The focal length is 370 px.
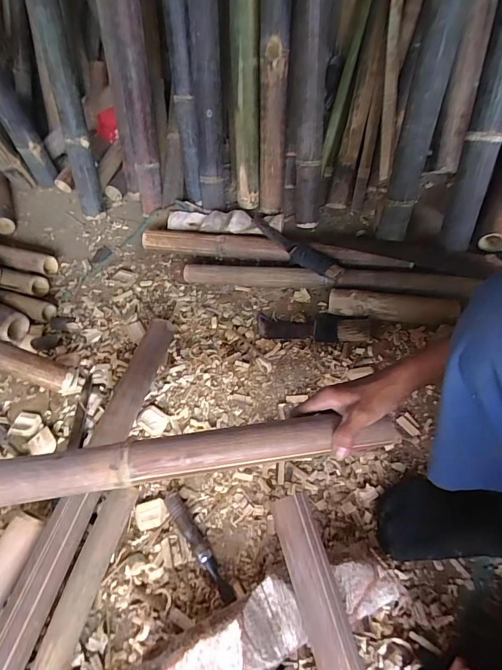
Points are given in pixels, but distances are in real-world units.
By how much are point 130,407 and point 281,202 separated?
62.2 cm

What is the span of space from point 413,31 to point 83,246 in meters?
0.983

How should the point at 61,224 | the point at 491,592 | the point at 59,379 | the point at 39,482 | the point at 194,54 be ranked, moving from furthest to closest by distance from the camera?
the point at 61,224 > the point at 194,54 > the point at 59,379 > the point at 491,592 > the point at 39,482

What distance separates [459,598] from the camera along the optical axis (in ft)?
1.616

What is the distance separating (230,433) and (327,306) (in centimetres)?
42.8

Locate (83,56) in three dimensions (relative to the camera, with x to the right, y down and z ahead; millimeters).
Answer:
(-536, -891, 1187)

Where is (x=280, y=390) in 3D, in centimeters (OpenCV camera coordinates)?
(5.6, 10.5, 70.7)

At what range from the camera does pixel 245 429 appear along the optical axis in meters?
0.477

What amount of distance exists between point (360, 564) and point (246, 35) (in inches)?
39.10

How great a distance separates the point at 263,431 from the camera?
1.545ft

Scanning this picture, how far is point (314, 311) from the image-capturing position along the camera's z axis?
805 millimetres

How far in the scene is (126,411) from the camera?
646 mm

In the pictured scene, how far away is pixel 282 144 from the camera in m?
0.900

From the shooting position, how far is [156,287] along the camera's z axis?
34.95 inches

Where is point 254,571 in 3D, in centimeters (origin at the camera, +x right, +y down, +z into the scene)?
(0.5, 34.4, 53.8)

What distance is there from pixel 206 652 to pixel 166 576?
0.408 feet

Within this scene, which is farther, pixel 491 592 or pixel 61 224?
pixel 61 224

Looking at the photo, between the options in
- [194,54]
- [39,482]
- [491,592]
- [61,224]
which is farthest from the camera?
[61,224]

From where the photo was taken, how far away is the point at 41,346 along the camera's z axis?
0.806 meters

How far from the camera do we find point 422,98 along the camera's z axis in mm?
697

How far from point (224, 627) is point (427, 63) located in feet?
3.145

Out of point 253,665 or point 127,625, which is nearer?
point 253,665

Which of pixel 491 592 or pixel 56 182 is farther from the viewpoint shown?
pixel 56 182
